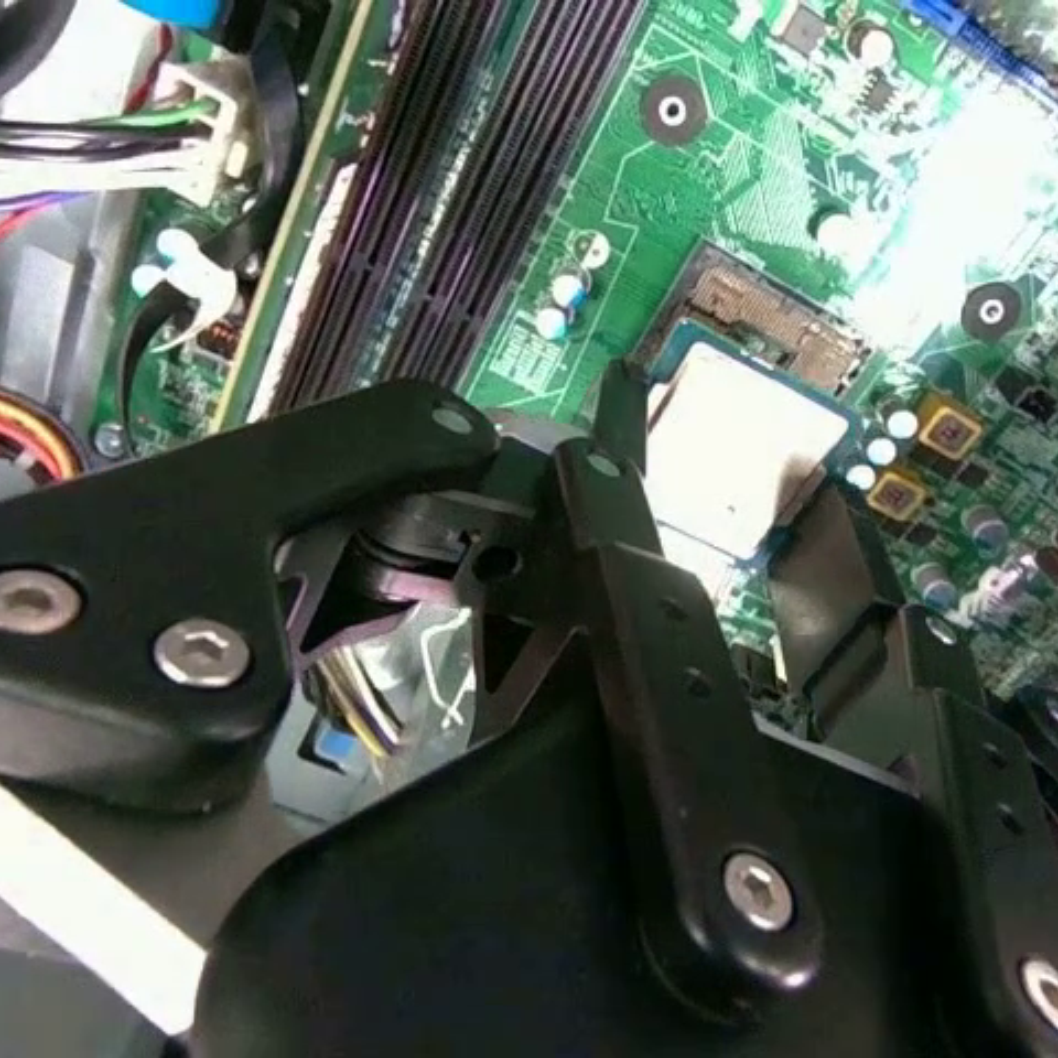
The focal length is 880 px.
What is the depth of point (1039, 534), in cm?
20.6
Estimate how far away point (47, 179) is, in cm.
12.4
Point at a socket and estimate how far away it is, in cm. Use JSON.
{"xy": [765, 322], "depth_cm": 17.6}
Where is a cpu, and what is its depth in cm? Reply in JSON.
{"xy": [728, 455], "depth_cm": 15.1}
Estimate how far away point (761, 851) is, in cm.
6.7
